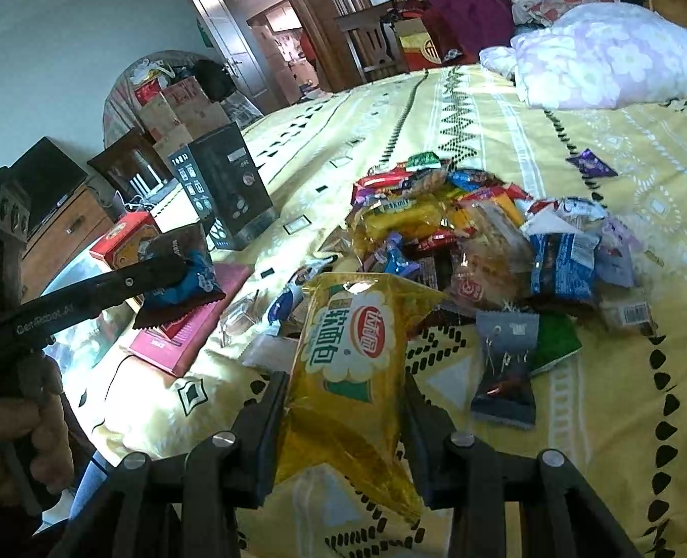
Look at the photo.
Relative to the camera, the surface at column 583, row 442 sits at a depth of 13.3 centimeters.
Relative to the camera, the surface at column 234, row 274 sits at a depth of 41.6 centimeters.
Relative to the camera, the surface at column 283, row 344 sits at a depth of 29.3 centimeters.
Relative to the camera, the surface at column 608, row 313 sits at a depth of 17.7 centimeters.
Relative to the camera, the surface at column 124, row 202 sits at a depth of 146.8 centimeters.
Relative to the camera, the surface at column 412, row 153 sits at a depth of 52.3 centimeters.
